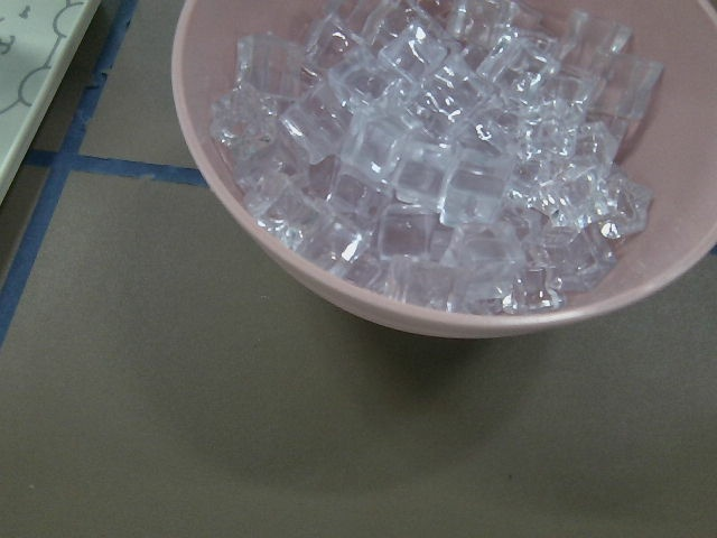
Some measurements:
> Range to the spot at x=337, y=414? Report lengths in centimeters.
22.7 centimeters.
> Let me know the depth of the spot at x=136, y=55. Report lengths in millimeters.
299 millimeters.
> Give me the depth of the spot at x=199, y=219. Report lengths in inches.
10.3 inches.
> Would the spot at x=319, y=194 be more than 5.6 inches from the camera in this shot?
Yes.
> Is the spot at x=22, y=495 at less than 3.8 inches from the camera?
No.
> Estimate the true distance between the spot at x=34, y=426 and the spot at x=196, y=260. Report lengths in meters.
0.097 meters.
